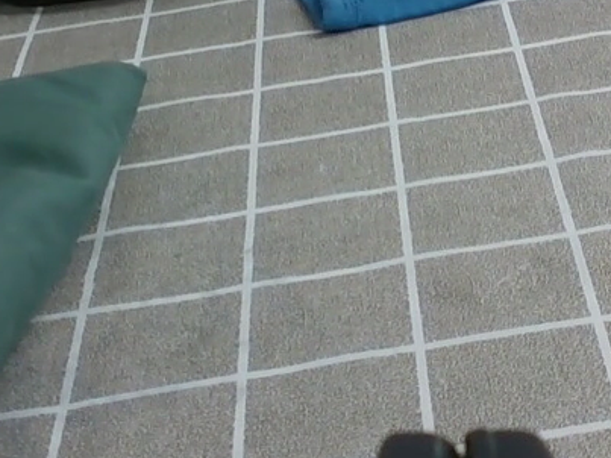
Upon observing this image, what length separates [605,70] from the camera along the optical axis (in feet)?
1.55

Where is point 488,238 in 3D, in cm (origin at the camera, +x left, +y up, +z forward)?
(-5.5, -0.3, 41.0)

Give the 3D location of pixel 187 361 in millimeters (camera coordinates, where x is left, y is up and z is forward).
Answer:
(33, -37, 392)

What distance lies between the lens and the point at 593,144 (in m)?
0.44

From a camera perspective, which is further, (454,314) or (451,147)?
(451,147)

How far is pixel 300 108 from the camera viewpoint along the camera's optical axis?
490 millimetres

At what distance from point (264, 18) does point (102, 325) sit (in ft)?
0.62

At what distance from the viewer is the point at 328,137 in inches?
18.54

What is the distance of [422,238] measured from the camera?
0.42 meters

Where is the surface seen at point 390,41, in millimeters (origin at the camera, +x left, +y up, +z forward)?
(-32, 71, 520)

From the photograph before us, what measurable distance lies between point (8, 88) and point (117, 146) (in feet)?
0.14

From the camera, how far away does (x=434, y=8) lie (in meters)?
0.53

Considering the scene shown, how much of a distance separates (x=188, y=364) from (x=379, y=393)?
57mm

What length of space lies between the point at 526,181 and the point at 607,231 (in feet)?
0.12

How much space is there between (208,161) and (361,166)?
0.181 feet

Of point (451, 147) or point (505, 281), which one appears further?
point (451, 147)

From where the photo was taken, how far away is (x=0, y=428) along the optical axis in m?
0.39

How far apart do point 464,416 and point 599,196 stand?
98 mm

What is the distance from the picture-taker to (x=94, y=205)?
0.43 metres

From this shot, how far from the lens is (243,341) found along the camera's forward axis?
0.40 m
